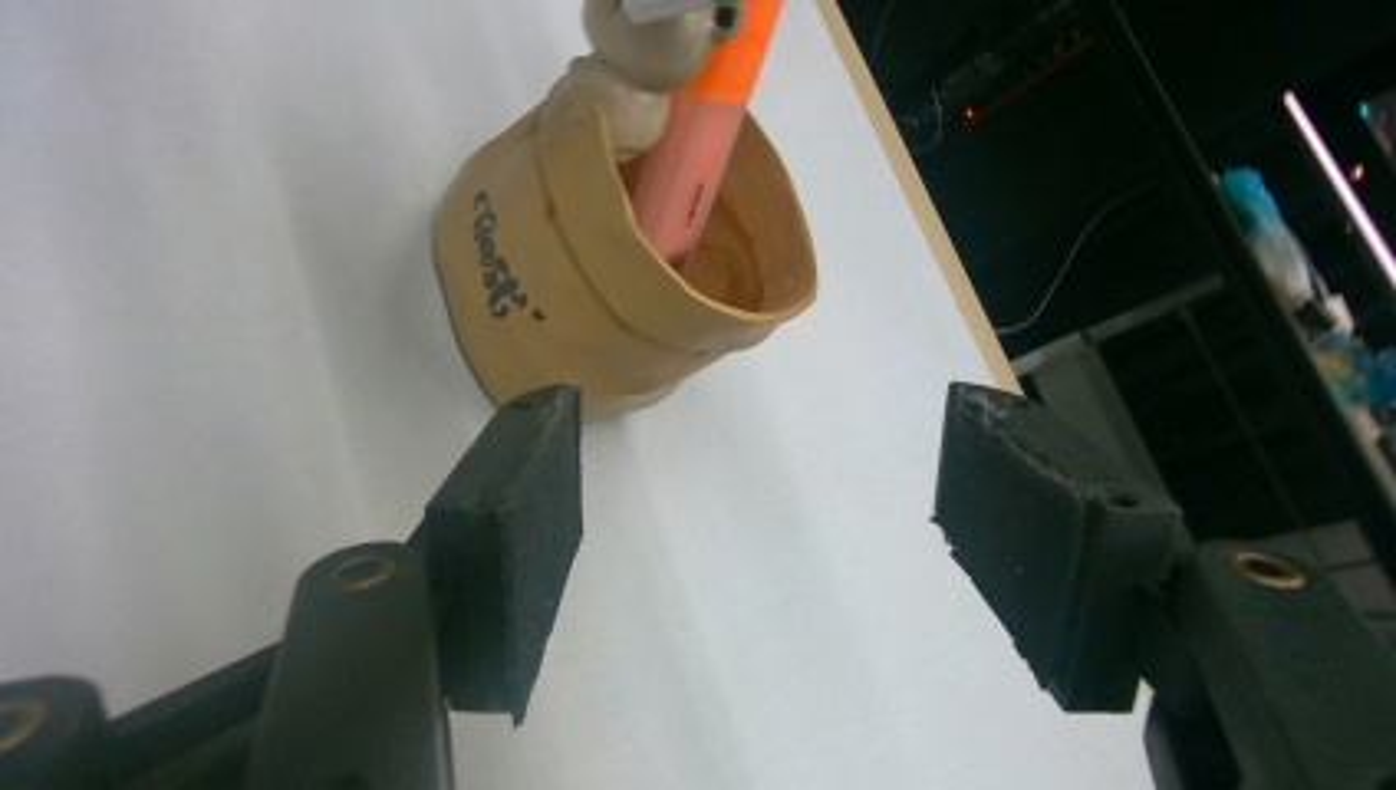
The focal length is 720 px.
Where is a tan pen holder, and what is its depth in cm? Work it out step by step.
Position in the image: (574, 307)
Edges: (545, 102), (681, 376)
Apparent size = √((681 - 545)² + (376 - 102)²) = 306 px
Real size ≈ 7.0 cm
Depth = focal length · real size / apparent size = 720 · 7.0 / 306 = 16.5 cm
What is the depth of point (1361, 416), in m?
0.934
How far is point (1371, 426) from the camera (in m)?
0.957
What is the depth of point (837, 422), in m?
0.304
